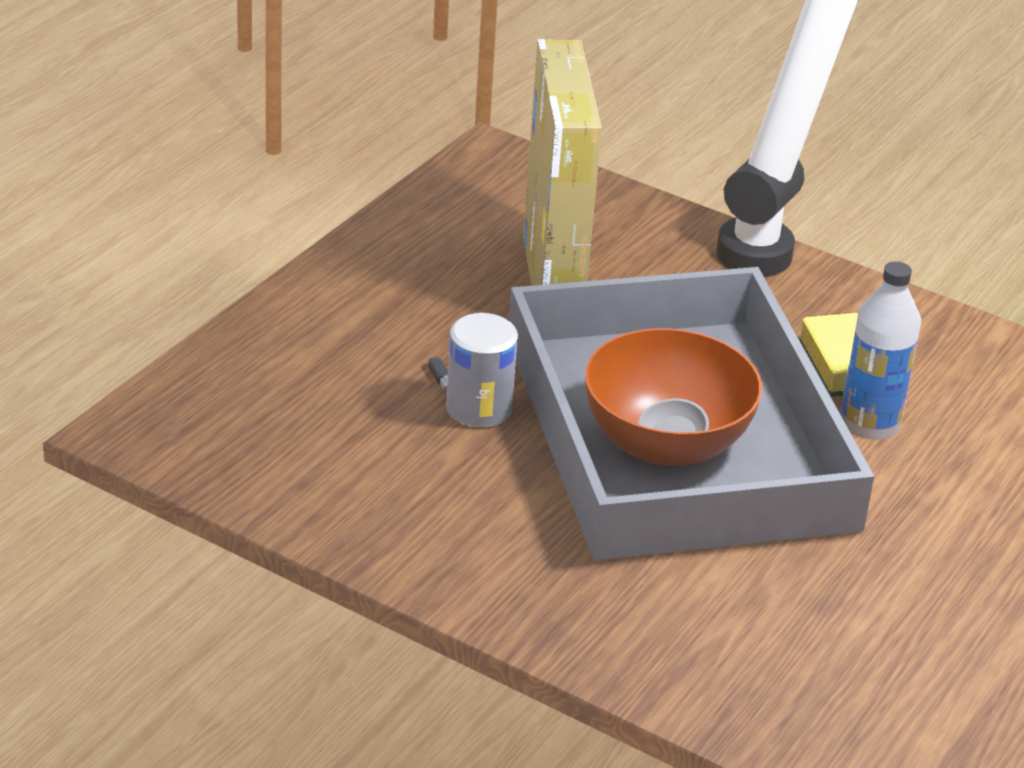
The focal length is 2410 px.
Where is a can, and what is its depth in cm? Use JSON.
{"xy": [481, 370], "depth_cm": 263.7}
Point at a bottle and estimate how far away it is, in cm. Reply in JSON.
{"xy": [882, 357], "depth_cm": 264.6}
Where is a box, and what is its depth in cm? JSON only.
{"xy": [561, 165], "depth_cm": 271.0}
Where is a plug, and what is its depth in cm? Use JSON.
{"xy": [439, 371], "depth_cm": 274.8}
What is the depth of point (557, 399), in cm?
261.4
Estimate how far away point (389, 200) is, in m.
3.059
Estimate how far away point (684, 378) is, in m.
2.727
